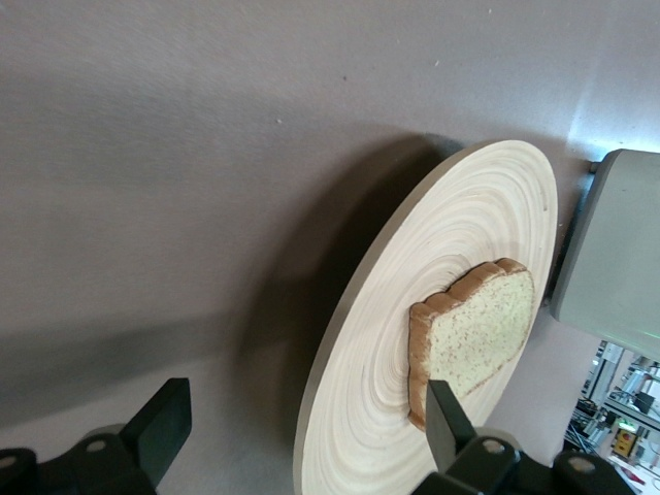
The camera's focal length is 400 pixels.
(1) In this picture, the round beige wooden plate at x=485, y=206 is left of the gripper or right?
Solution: Right.
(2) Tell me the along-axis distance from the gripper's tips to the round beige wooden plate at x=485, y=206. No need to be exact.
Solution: 5 inches.
